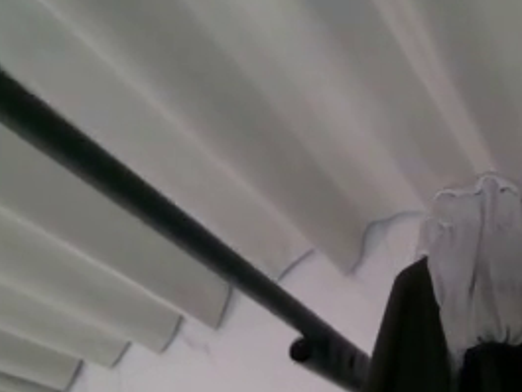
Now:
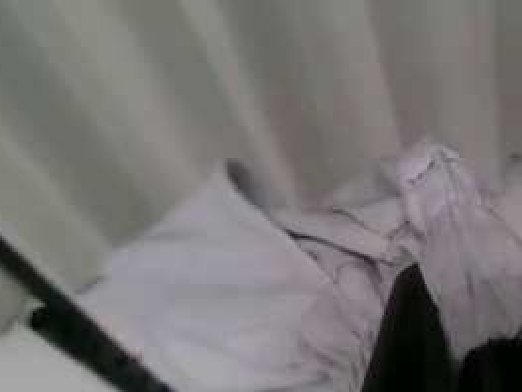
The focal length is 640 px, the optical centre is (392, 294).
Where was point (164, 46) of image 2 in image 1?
[342, 23]
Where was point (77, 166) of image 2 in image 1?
[269, 161]
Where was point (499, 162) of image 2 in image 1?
out of view
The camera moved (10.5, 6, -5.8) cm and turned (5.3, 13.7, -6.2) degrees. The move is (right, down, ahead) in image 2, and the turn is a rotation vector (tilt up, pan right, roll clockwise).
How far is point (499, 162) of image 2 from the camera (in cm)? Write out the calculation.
In image 1: out of view, so can't triangulate
Depth by eye ≈ 139.6 cm
